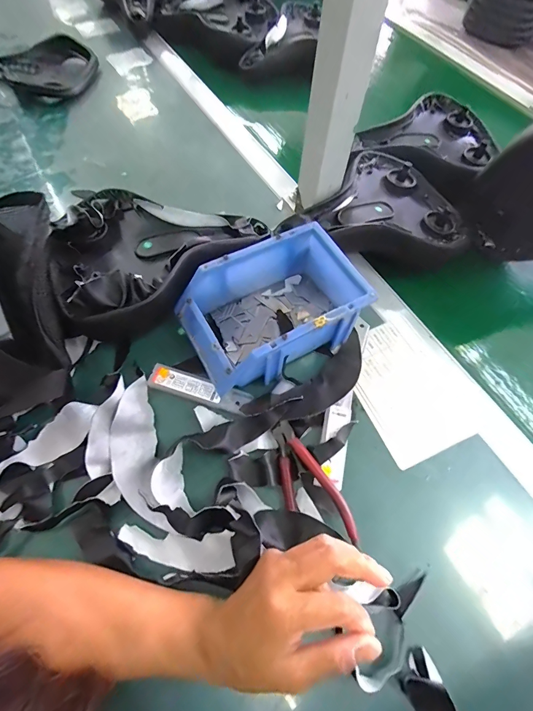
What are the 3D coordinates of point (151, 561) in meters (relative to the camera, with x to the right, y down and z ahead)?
(-0.098, 0.177, 0.303)

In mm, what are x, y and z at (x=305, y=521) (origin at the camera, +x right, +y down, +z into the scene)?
(34, 146, 312)

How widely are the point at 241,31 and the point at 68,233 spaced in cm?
61.8

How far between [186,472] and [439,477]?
24.7 cm

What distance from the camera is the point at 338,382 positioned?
37.4cm

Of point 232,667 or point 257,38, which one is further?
point 257,38

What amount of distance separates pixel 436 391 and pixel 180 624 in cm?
32.5

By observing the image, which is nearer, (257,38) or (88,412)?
(88,412)

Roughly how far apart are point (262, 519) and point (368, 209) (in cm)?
38.7

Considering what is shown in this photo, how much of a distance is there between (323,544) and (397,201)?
0.430m

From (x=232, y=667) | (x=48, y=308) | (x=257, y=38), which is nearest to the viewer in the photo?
(x=232, y=667)

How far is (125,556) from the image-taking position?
0.989 feet

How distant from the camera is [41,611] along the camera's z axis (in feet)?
0.782

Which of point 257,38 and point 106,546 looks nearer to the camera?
point 106,546

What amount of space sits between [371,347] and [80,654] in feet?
1.190

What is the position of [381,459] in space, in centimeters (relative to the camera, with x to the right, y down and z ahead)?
(11.5, 10.5, 35.6)

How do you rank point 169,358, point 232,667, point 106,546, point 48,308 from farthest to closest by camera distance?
point 169,358, point 48,308, point 106,546, point 232,667

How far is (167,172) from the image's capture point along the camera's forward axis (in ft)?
1.842

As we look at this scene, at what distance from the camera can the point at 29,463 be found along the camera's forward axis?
0.333 meters

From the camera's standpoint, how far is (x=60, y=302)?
0.370 m

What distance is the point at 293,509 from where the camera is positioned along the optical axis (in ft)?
1.042

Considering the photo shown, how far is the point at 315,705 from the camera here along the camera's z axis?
0.286m

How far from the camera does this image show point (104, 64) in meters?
0.715
